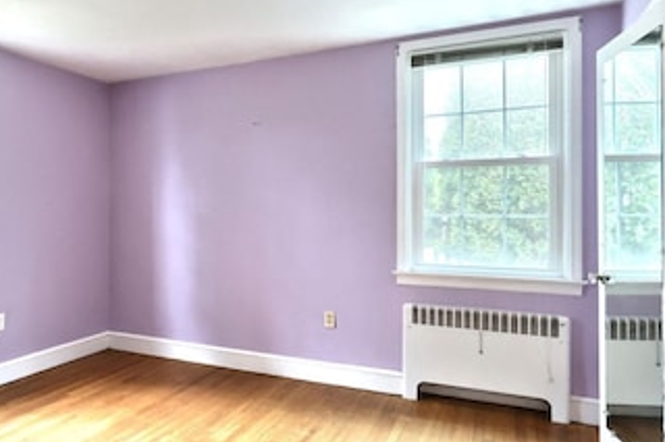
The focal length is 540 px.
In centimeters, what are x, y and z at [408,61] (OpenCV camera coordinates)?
(45, -108, 389)

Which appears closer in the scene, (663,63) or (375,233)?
(663,63)

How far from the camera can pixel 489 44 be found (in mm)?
3761

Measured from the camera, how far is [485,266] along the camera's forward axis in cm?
383

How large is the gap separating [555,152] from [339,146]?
1321 mm

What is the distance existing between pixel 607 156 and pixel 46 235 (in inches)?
146

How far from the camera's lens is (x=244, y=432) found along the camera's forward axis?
3053mm

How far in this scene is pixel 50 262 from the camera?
12.9 feet

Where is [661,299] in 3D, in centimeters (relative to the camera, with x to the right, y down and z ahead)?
(130, 33, 264)

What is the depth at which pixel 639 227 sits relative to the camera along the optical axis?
2.92 meters

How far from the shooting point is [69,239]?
4115mm

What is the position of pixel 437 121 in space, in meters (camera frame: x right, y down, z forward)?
(0.64, -0.67, 3.90)

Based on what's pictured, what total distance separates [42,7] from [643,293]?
338 centimetres

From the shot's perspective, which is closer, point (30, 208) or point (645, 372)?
point (645, 372)

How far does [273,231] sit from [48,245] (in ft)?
5.89

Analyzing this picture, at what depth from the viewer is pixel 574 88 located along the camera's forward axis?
12.0 feet

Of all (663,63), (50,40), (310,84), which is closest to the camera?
(663,63)

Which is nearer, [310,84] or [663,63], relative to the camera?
[663,63]

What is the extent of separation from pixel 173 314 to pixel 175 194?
104 centimetres

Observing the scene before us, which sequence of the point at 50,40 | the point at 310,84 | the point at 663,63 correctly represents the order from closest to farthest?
the point at 663,63
the point at 50,40
the point at 310,84

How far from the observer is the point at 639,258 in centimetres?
292

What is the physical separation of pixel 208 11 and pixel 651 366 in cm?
284

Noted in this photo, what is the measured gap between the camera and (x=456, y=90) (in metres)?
3.87
